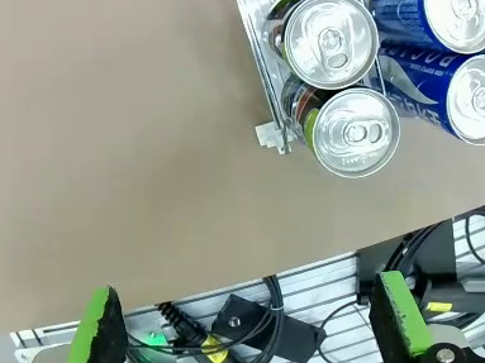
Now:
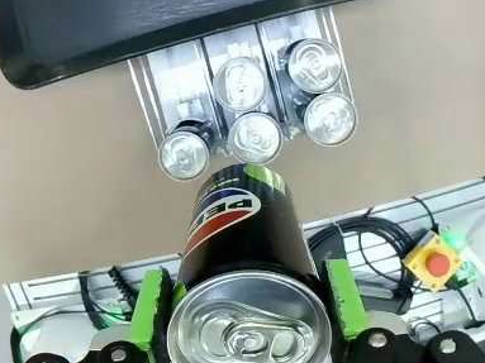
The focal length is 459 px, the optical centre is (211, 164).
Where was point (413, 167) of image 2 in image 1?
out of view
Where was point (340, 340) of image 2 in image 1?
on the gripper
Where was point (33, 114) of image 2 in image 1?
[39, 74]
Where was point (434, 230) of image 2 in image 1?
out of view
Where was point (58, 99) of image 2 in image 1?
[81, 46]
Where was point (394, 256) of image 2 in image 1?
out of view
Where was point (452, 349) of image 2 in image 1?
on the gripper
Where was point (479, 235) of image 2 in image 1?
out of view
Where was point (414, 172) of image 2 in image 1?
out of view
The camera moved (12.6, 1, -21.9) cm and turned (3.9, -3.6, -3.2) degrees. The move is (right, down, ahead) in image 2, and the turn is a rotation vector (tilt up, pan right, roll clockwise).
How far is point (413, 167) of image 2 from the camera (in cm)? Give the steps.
Same point in image 1: out of view, so can't triangulate
Estimated depth ≈ 57.3 cm
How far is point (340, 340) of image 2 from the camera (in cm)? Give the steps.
Same point in image 1: it moves with the camera, so can't triangulate
Estimated depth ≈ 11.2 cm
